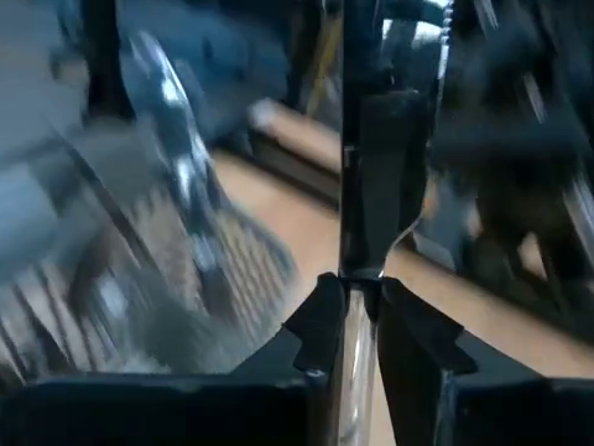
How far off is the surface at (x=564, y=373) from whoever took this picture?
A: 1183 mm B: 679 mm C: 389 mm D: 2063 mm
C
How far off is the surface at (x=415, y=410) from whoever took this picture?
A: 38 mm B: 21 mm C: 11 mm D: 70 mm
D
How far off is the surface at (x=390, y=26) from whoever took this picture?
A: 16 mm B: 34 mm C: 155 mm D: 72 mm
D
How far off is the surface at (x=427, y=252) from whoever took this picture?
A: 293 mm B: 465 mm
B
